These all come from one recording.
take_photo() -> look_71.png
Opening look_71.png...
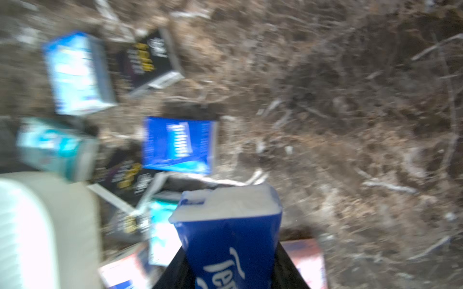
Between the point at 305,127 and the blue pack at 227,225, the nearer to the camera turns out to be the blue pack at 227,225.
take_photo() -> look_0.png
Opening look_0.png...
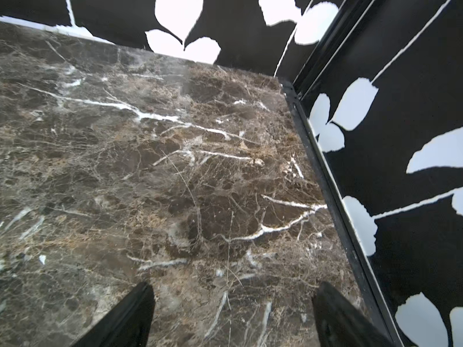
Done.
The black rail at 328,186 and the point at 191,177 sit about 24 cm from each other.
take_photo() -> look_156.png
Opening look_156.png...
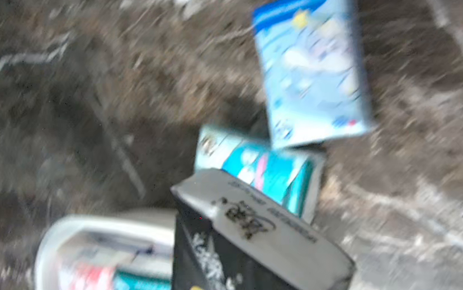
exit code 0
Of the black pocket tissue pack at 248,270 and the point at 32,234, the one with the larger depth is the point at 32,234.
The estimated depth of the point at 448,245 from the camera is 19 cm.
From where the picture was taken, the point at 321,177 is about 22 cm away.
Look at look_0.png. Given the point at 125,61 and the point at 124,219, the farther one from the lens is the point at 125,61.
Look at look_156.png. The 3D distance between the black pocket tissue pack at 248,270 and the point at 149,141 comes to 22 cm.
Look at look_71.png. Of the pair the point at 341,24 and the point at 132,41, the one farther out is the point at 132,41.
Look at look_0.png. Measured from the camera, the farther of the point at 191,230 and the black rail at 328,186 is the black rail at 328,186.
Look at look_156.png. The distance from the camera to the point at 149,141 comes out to 29 cm.
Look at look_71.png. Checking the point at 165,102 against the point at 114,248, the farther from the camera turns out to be the point at 114,248.
